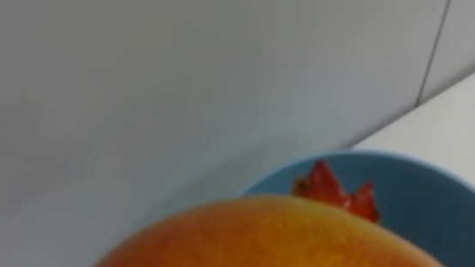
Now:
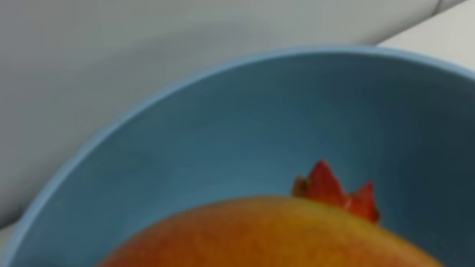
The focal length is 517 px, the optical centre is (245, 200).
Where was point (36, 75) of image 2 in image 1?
[168, 194]
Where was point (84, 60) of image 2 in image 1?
[192, 182]
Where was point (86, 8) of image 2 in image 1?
[195, 159]
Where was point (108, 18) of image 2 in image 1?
[205, 161]
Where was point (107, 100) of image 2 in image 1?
[202, 200]
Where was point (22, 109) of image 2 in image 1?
[159, 212]
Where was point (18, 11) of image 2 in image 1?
[164, 167]
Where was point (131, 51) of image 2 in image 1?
[216, 174]
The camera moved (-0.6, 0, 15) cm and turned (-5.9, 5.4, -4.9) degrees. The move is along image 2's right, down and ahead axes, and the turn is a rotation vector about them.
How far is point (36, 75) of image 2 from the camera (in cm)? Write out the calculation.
Same point in image 1: (168, 194)
Lens distortion: small
Without the rotation = (168, 194) rotated by (5.9, -5.4, 4.9) degrees = (120, 131)
Shift in x = 120 − 36 = 84 px
Pixels from centre = 120 − 245 = -125 px
Depth = (focal length × move right − pixels from centre × move ahead) / shift = (517 × (-0.6) − (-125) × 15) / 84 = (-310.2 − (-1875)) / 84 = 1564.8 / 84 = 18.6 cm
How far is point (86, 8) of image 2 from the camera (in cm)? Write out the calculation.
Same point in image 1: (195, 159)
Lens distortion: small
Without the rotation = (195, 159) rotated by (5.9, -5.4, 4.9) degrees = (150, 98)
Shift in y = 98 − 8 = 90 px
Pixels from centre = 98 − 200 = -102 px
Depth = (focal length × move down − pixels from centre × move ahead) / shift = (517 × 0 − (-102) × 15) / 90 = (0 − (-1530)) / 90 = 1530 / 90 = 17.0 cm
